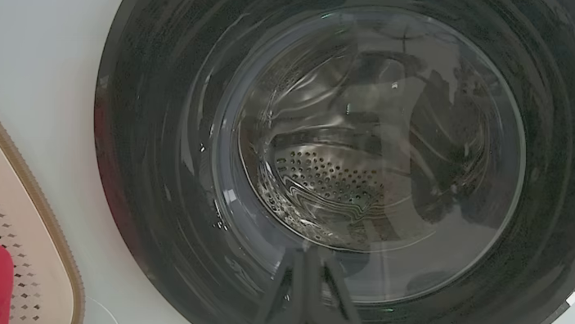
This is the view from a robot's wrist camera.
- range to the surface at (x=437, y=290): 15.3 inches
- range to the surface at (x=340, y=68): 14.3 inches
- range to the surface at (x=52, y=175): 16.5 inches
